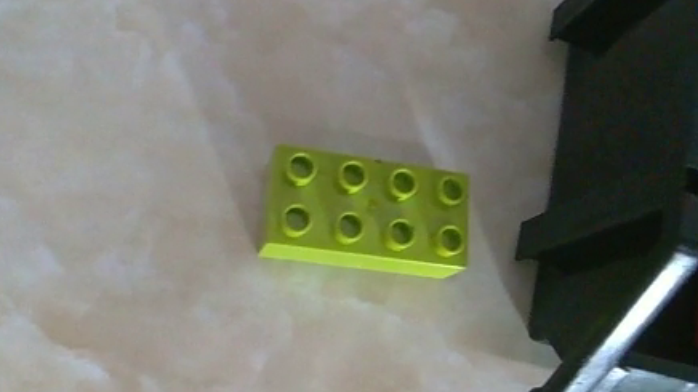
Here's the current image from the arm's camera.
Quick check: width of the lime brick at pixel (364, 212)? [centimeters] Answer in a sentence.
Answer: The span of the lime brick at pixel (364, 212) from edge to edge is 3.4 centimeters.
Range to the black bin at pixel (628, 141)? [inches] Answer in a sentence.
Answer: The black bin at pixel (628, 141) appears at a camera distance of 7.3 inches.
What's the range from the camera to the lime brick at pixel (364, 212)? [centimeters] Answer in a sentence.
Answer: From the viewpoint of this photo, the lime brick at pixel (364, 212) is 19.1 centimeters away.
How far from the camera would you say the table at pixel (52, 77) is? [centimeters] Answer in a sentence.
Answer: The distance between the lens and the table at pixel (52, 77) is 20.0 centimeters.
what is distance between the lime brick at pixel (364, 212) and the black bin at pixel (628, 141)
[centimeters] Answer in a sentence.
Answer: The actual distance between the lime brick at pixel (364, 212) and the black bin at pixel (628, 141) is close to 8.1 centimeters.
